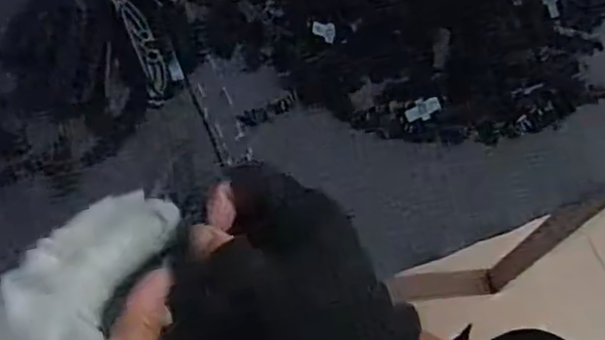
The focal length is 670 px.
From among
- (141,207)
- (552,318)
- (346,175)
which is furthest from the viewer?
(552,318)

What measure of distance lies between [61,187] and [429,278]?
559 mm

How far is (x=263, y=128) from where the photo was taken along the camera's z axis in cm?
42.6

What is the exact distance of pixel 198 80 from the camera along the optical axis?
1.435 ft

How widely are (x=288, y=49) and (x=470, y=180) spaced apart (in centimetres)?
14.4

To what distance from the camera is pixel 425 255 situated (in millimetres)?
388

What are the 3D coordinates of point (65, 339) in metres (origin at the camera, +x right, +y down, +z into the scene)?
(-0.089, 0.063, 0.252)

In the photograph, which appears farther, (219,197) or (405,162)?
(405,162)

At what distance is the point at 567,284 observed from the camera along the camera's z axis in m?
0.995

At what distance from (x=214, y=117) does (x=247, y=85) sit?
0.102ft

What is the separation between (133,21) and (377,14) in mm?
160

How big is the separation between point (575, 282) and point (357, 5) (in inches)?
27.66

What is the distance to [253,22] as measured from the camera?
446 mm

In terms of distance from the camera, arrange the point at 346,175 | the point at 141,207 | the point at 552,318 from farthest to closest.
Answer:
the point at 552,318 > the point at 346,175 > the point at 141,207

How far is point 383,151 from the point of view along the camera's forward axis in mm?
421

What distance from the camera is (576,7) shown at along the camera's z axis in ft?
1.567

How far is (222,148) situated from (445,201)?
141 mm

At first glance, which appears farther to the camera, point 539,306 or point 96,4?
point 539,306

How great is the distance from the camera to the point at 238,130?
1.397 feet

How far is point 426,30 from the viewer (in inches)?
17.37

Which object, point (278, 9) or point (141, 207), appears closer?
point (141, 207)

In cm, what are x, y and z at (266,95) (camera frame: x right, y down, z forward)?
(-2.4, -4.9, 43.5)

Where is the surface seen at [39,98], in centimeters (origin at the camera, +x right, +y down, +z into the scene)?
(-16.9, -4.6, 42.1)
